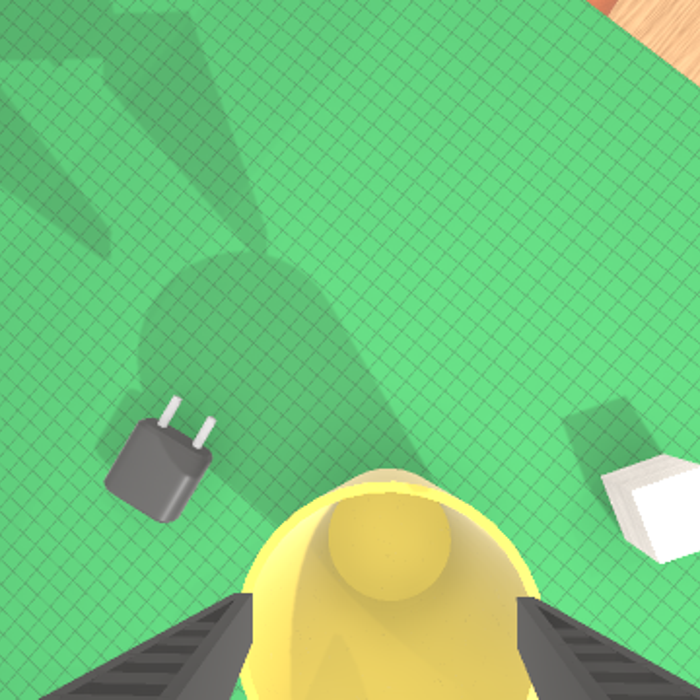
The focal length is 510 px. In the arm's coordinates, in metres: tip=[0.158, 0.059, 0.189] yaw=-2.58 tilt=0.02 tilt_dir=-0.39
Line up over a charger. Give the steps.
Charger: at (160, 467)
Going straight down, the gripper lands at: (386, 496)
Offset right in the image ≈ -0.101 m
Offset up in the image ≈ 0.015 m
Image right, in the arm's axes = (cos(yaw), sin(yaw)) = (cos(-2.58), sin(-2.58)) = (-0.846, -0.533)
Image up, in the arm's axes = (-sin(yaw), cos(yaw)) = (0.533, -0.846)
Move = offset right × image right + offset up × image up = -0.101 × (-0.846, -0.533) + 0.015 × (0.533, -0.846) = (0.093, 0.041) m
Target = tip + move = (0.158, 0.059) + (0.093, 0.041) = (0.251, 0.100) m
Distance to move = √(0.093² + 0.041²) = 0.102 m
Lined up to begin with (within 0.02 m)? 0.102 ≥ 0.02, so no
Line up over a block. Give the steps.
Block: at (667, 508)
Going straight down, the gripper lands at: (386, 496)
Offset right in the image ≈ 0.113 m
Offset up in the image ≈ 0.002 m
Image right, in the arm's axes = (cos(yaw), sin(yaw)) = (cos(-2.58), sin(-2.58)) = (-0.846, -0.533)
Image up, in the arm's axes = (-sin(yaw), cos(yaw)) = (0.533, -0.846)
Move = offset right × image right + offset up × image up = 0.113 × (-0.846, -0.533) + 0.002 × (0.533, -0.846) = (-0.095, -0.062) m
Target = tip + move = (0.158, 0.059) + (-0.095, -0.062) = (0.063, -0.003) m
Distance to move = √((-0.095)² + (-0.062)²) = 0.113 m
Lined up to begin with (within 0.02 m)? 0.113 ≥ 0.02, so no
